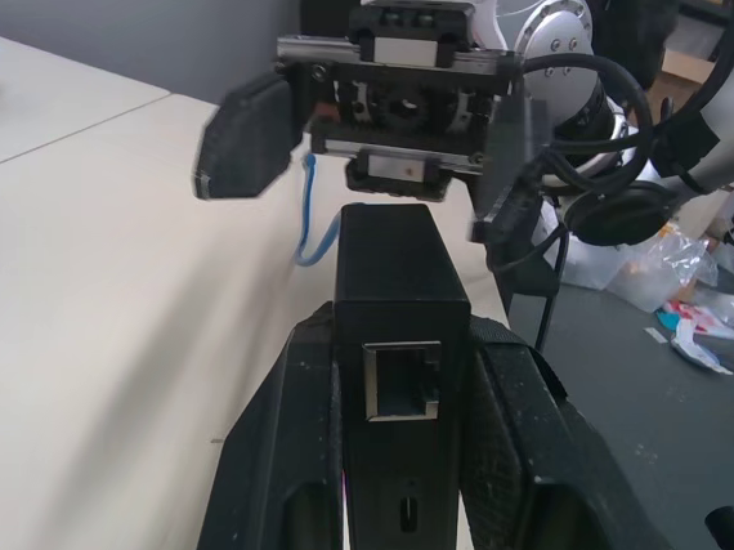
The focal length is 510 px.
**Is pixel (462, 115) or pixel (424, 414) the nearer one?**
pixel (424, 414)

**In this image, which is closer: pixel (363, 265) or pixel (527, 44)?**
pixel (363, 265)

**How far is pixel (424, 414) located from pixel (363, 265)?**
roughly 2.6 centimeters

